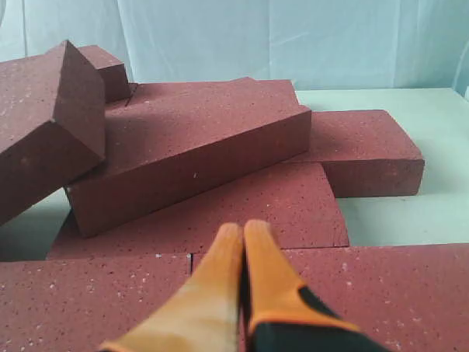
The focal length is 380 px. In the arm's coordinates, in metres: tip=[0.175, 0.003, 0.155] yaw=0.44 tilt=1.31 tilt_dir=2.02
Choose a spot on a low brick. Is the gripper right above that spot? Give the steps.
Low brick: at (365, 154)
Going straight down, the gripper lands: below the image
Error right in the image ≈ 0.124 m
Error up in the image ≈ 0.250 m
Image right, in the arm's axes = (cos(yaw), sin(yaw)) = (cos(0.44), sin(0.44)) = (0.905, 0.426)
Image up, in the arm's axes = (-sin(yaw), cos(yaw)) = (-0.426, 0.905)
Move = error right * image right + error up * image up = 0.124 * (0.905, 0.426) + 0.250 * (-0.426, 0.905) = (0.006, 0.279) m
Goal = tip + move = (0.175, 0.003) + (0.006, 0.279) = (0.181, 0.282) m
Length of the move = sqrt(0.006^2 + 0.279^2) = 0.279 m
Lined up (within 0.02 m)? 0.279 >= 0.02, so no
